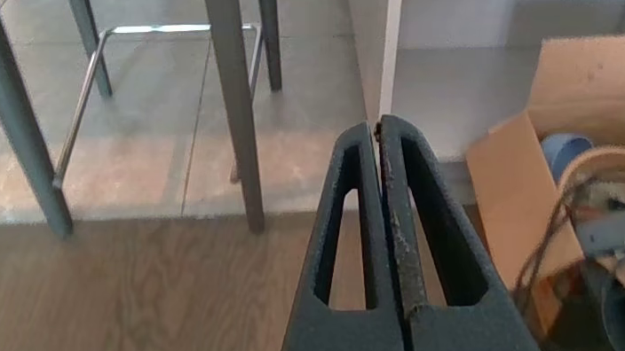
- Depth of the spot at (86, 314) from the viewer (meters)?
- 0.964 meters
- Depth of the spot at (89, 245) from the viewer (meters)?
- 1.064 meters
- Depth of the spot at (496, 74) from the viewer (meters)?
- 1.182 meters
- Depth of the spot at (154, 242) from the viewer (meters)?
- 1.062 meters
- Depth of the spot at (539, 171) from the viewer (meters)?
- 0.849 meters
- Depth of the spot at (65, 314) from the viewer (meters)?
- 0.965 meters
- Along the viewing direction, how far away is the spot at (162, 243) (meters)?
- 1.061 meters
